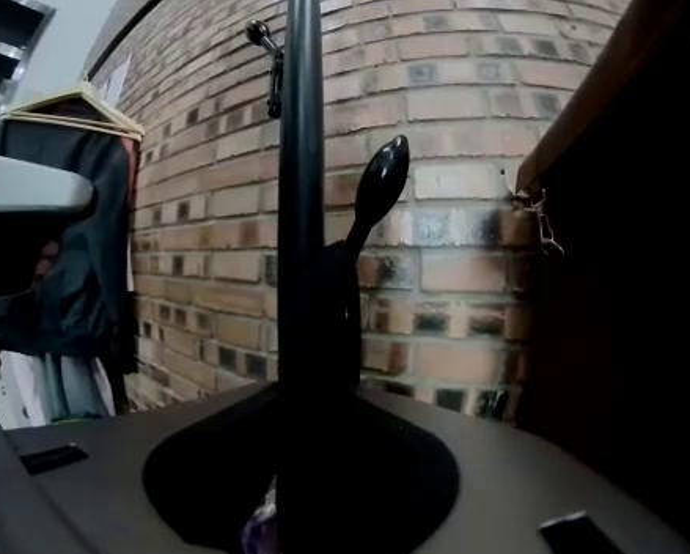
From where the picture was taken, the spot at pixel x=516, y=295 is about 29.3 cm away.
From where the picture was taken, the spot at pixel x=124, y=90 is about 55.3 cm away.
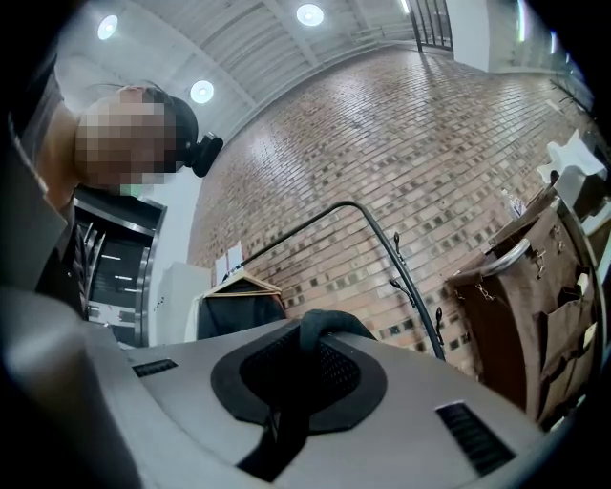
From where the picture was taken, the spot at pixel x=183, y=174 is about 268.3 cm away.
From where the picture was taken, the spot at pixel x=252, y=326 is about 67.4 cm away.
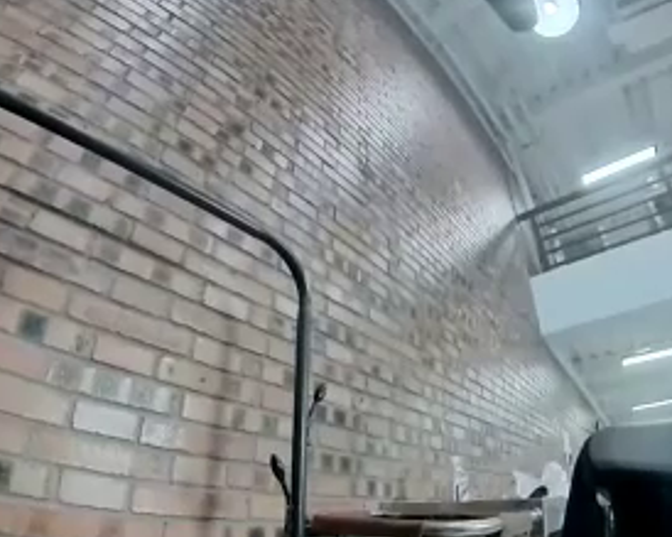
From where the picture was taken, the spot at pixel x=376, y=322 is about 124.2 cm away.
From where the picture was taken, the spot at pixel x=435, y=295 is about 166.6 cm away.
